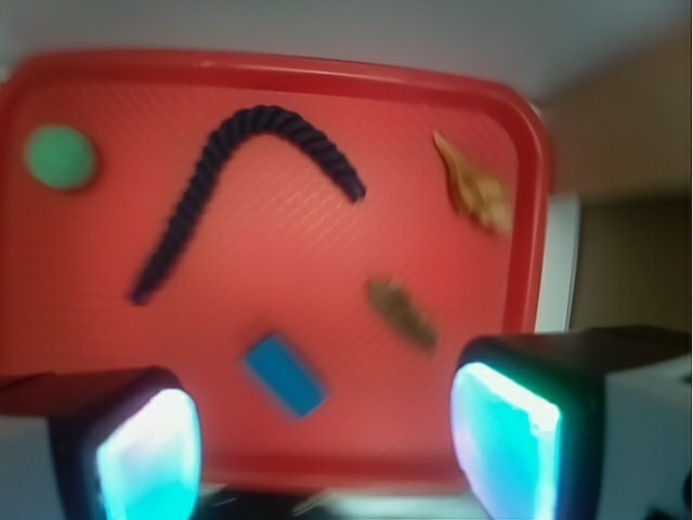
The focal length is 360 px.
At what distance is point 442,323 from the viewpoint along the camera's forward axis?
0.872ft

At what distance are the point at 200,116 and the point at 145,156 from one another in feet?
0.149

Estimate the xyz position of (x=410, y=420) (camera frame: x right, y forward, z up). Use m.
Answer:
(0.063, 0.270, -0.119)

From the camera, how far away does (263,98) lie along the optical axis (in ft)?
0.778

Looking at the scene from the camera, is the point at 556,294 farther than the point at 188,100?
Yes

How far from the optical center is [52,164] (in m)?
0.210

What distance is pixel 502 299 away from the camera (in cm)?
26.9

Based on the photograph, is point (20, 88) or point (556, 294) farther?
point (556, 294)

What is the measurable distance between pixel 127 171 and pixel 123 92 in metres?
0.053

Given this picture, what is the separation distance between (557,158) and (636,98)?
0.067 metres

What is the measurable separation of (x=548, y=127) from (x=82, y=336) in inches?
14.03

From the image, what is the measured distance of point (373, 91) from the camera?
0.791 feet

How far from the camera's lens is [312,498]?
0.858ft

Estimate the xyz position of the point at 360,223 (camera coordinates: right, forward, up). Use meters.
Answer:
(0.022, 0.253, 0.029)

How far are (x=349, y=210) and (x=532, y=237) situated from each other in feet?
0.438

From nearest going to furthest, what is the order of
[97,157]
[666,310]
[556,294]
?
[666,310], [97,157], [556,294]

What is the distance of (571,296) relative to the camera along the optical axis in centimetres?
27.4

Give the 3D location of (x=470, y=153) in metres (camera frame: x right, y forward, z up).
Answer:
(0.102, 0.255, 0.081)

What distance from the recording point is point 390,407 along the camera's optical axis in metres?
0.267

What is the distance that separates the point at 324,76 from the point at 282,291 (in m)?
0.147

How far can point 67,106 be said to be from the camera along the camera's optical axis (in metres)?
0.224

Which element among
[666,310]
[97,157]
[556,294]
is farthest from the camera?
[556,294]
